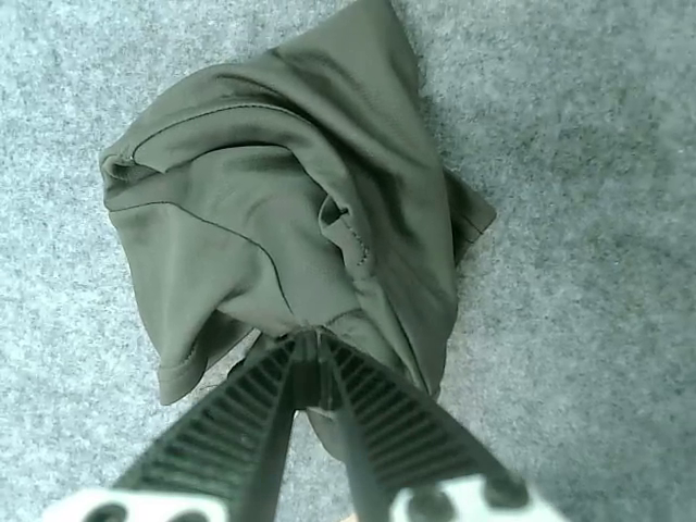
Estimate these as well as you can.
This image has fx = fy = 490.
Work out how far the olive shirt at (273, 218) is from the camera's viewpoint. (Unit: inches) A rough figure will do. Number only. 8
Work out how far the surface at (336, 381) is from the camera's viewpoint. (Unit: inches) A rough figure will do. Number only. 4
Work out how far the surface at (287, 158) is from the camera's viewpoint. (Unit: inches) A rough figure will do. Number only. 8
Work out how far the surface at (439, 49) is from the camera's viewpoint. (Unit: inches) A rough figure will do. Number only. 9
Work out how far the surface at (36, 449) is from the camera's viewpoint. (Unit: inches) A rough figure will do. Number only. 11
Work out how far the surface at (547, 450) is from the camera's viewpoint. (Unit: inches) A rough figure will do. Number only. 10
